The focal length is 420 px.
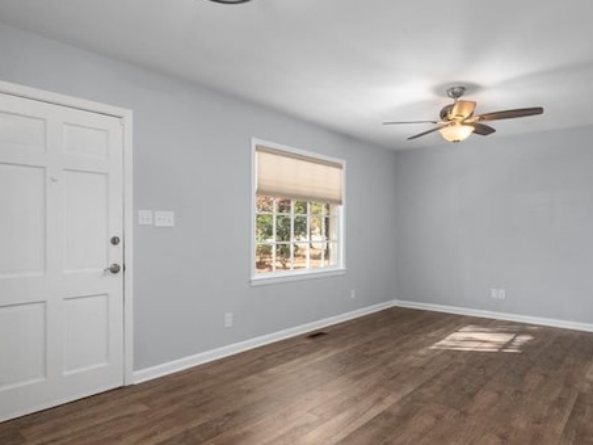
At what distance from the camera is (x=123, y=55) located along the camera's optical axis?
322 centimetres

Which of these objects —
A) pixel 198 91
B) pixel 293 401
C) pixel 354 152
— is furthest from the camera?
pixel 354 152

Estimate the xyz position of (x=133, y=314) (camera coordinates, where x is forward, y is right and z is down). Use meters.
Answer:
(3.44, -1.31, 0.73)

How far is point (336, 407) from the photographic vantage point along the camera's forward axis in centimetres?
300

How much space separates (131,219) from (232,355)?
5.46ft

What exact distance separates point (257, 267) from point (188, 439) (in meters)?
2.25

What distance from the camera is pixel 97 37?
2913 millimetres

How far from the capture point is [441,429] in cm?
267

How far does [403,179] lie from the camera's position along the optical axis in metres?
6.75

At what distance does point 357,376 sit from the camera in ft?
11.8

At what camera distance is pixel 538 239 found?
5453 mm

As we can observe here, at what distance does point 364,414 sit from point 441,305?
3.87m

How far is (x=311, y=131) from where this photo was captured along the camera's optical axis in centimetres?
518

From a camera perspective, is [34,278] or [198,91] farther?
[198,91]

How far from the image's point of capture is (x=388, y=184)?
21.9 ft

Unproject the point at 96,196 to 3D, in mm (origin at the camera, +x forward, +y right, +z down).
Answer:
(3218, -1517, -204)

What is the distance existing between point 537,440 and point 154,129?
3.53 m

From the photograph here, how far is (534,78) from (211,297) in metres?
3.50

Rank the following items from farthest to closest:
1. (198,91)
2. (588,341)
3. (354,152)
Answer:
1. (354,152)
2. (588,341)
3. (198,91)

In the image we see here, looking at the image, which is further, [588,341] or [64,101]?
[588,341]

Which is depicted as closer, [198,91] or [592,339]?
[198,91]

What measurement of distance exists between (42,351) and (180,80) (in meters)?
2.38

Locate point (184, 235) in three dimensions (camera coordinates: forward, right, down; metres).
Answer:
(3.80, -1.00, 0.11)
